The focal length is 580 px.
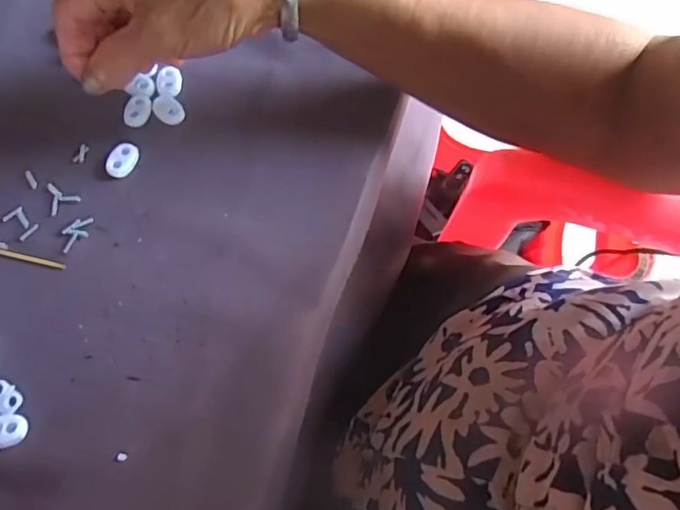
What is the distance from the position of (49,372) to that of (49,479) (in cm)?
5.2

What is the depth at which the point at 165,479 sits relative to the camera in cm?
27.0

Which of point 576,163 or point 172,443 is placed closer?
point 172,443

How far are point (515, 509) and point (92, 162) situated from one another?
293 millimetres

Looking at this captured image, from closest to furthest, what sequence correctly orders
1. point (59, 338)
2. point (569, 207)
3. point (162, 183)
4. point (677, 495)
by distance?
point (677, 495) < point (59, 338) < point (162, 183) < point (569, 207)

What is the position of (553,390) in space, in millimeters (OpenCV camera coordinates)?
(99, 63, 267)

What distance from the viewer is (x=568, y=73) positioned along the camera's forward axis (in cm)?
31.3

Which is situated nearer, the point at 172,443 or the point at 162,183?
the point at 172,443

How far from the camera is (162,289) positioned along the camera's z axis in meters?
0.310

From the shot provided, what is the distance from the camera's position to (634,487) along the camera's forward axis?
0.189 meters

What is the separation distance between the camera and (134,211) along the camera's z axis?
13.11 inches

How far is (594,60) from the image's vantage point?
0.314 m

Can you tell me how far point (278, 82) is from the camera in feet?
1.229

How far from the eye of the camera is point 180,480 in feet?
0.890

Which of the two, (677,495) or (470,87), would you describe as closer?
(677,495)

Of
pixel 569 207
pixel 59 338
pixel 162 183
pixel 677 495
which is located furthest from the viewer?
pixel 569 207

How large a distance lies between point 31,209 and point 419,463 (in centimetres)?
25.5

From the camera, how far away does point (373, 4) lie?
0.976ft

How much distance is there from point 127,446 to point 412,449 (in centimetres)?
13.8

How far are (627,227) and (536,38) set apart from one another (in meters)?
0.144

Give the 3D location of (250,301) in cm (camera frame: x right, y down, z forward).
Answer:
(-4.8, 2.5, 31.1)

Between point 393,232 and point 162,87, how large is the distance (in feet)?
0.605

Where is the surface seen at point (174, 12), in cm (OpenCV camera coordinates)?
(-8.1, -11.9, 28.1)
